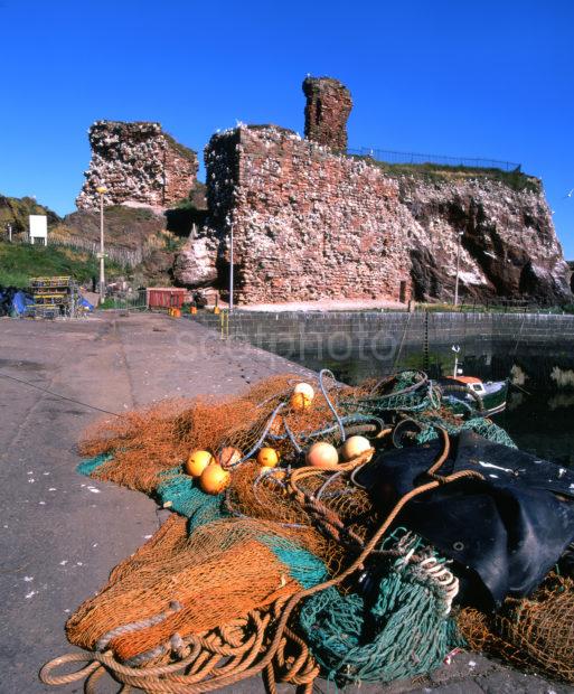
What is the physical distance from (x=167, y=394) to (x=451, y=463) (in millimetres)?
4773

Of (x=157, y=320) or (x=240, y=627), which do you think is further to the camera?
(x=157, y=320)

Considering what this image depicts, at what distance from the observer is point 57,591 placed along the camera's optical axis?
99.7 inches

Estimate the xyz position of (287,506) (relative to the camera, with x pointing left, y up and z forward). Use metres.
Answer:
(0.00, -0.90, 3.08)

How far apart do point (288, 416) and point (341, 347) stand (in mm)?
20380

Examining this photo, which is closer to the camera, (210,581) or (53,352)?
(210,581)

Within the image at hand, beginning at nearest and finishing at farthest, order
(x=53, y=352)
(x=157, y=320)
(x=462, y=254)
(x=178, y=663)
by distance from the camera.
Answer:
(x=178, y=663) → (x=53, y=352) → (x=157, y=320) → (x=462, y=254)

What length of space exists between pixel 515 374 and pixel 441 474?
25.4 meters

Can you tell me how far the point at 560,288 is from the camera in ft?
130

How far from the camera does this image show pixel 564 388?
934 inches

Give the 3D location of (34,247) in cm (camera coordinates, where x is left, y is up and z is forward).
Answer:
(1264, 495, 2725)

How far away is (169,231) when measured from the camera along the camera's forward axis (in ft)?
104

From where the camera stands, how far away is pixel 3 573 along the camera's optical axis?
8.72ft

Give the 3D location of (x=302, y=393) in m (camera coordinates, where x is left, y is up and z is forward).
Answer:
(-0.13, -0.38, 4.45)

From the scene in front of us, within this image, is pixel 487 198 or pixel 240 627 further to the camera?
pixel 487 198

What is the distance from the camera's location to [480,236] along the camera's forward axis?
127 feet

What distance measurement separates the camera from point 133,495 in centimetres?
374

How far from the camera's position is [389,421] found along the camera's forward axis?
13.5 ft

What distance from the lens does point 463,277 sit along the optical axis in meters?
37.8

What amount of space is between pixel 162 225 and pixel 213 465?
99.2 feet

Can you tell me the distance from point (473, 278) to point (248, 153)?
1882 cm

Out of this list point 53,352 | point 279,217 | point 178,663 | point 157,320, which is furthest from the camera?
point 279,217

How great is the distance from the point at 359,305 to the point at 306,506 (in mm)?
29680
